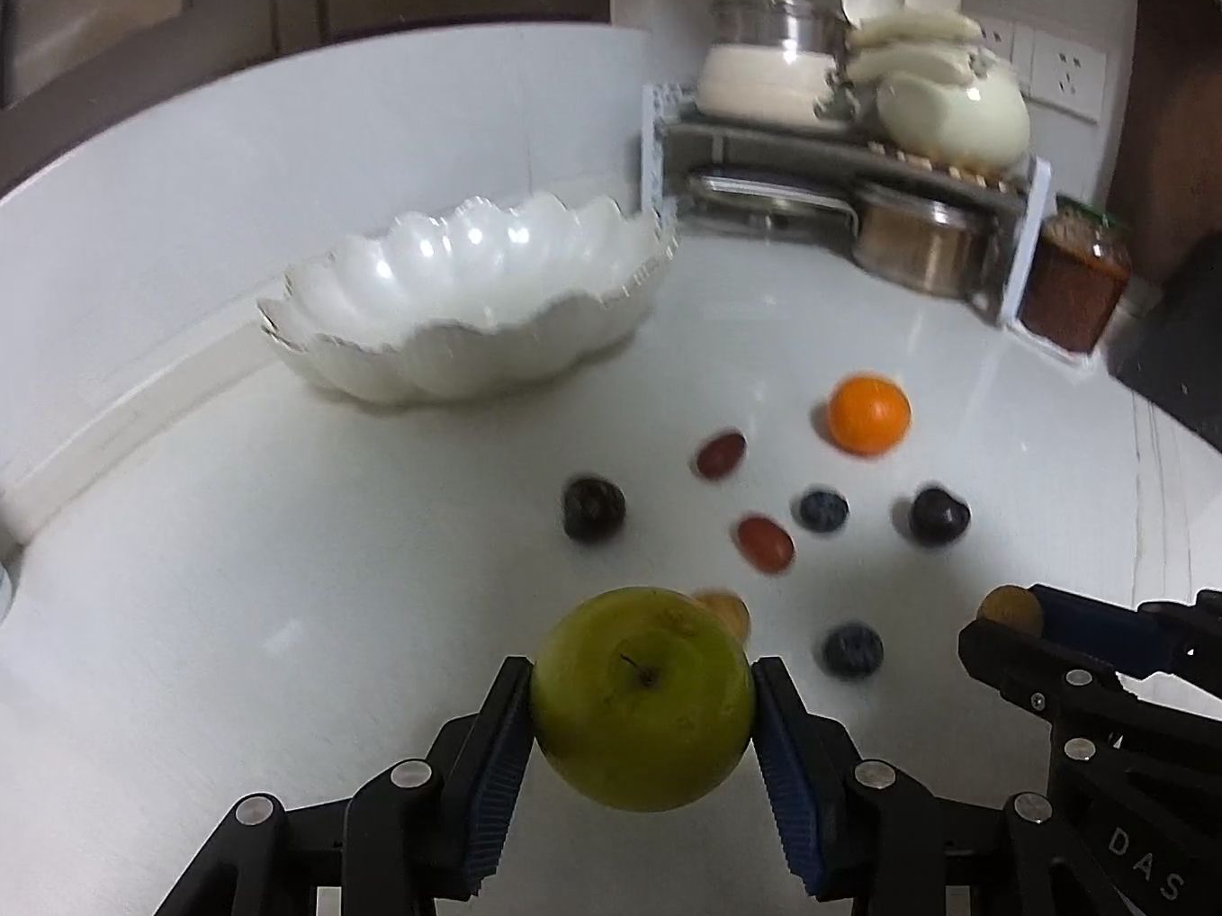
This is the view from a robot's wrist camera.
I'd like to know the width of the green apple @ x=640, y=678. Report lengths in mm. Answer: It measures about 43mm.
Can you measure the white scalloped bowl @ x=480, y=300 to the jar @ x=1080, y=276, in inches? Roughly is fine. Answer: It comes to 20in.
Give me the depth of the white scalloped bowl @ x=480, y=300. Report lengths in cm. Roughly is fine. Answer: Somewhere near 40cm.
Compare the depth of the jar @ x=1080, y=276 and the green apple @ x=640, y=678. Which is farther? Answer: Farther: the jar
